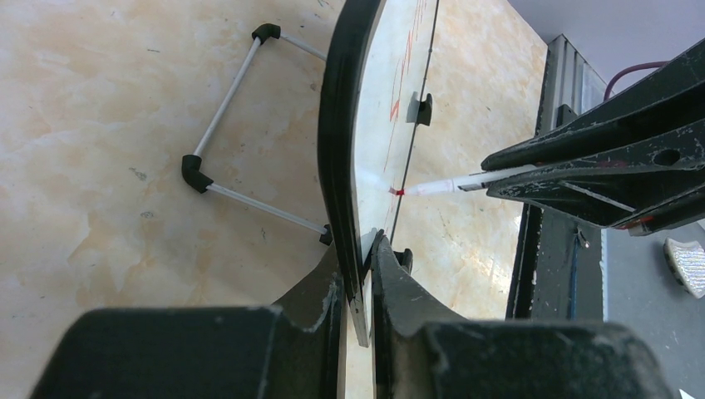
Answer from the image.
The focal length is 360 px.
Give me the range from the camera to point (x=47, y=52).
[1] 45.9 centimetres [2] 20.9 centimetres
2
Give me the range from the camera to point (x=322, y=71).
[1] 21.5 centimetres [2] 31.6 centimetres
2
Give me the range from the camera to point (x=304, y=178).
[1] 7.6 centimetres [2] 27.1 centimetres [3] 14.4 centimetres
2
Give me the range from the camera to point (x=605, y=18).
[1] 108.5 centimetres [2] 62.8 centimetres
2
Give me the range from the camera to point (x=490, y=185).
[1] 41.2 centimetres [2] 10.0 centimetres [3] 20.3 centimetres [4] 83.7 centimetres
3
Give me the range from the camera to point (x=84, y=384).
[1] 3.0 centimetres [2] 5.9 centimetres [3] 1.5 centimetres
1
